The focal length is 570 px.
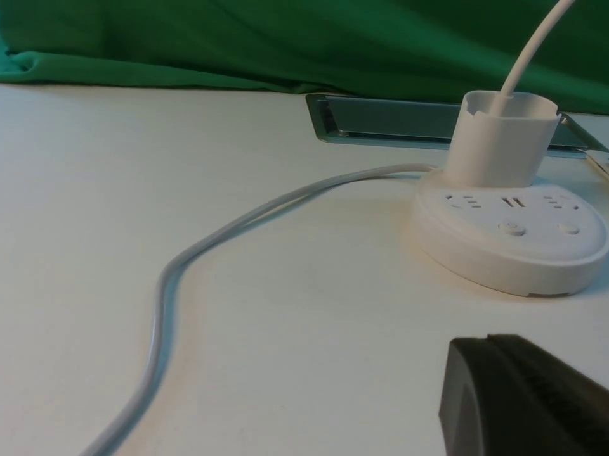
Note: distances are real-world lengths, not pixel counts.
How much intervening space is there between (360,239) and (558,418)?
30.4 centimetres

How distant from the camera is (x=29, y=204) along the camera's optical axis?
0.38m

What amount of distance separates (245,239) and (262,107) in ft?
0.76

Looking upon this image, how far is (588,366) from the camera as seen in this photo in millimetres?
322

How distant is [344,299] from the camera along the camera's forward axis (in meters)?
0.34

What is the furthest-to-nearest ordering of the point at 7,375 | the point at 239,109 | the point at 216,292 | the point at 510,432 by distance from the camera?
1. the point at 239,109
2. the point at 216,292
3. the point at 7,375
4. the point at 510,432

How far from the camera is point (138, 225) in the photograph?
37.5 cm

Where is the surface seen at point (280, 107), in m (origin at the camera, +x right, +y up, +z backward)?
(-0.024, 0.122, -0.577)

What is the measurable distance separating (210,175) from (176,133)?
78 mm

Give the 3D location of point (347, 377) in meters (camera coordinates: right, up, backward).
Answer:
(0.022, -0.076, -0.291)

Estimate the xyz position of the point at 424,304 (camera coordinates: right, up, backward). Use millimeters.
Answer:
(72, -46, -349)

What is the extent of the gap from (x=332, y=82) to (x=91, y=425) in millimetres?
442

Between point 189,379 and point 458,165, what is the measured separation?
247 millimetres

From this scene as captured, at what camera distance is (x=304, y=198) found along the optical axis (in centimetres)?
43.4

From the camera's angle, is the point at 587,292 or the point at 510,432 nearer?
the point at 510,432

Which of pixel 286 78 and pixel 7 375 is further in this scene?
pixel 286 78

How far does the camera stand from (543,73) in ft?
1.97

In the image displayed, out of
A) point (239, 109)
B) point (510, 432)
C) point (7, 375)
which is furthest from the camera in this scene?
point (239, 109)

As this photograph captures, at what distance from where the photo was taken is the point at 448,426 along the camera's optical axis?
4.52 inches

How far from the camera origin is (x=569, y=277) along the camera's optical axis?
1.197 feet

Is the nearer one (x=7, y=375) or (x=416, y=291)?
(x=7, y=375)

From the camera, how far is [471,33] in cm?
58.5

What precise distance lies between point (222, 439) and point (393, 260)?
0.583 feet
